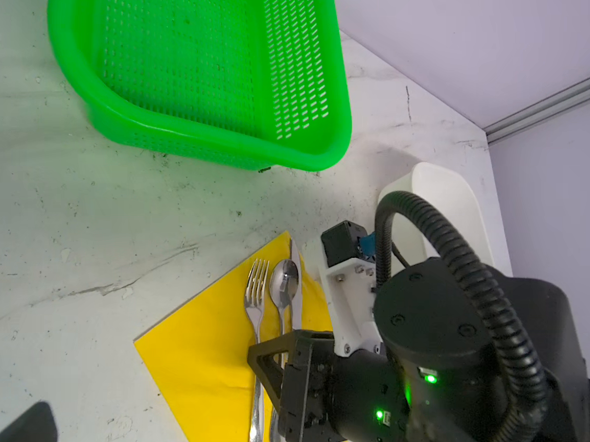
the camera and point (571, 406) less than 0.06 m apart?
no
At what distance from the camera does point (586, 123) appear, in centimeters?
75.4
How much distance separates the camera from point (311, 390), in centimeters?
23.4
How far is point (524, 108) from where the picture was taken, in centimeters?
81.9
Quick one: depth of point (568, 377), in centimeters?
14.4
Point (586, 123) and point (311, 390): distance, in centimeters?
78.1
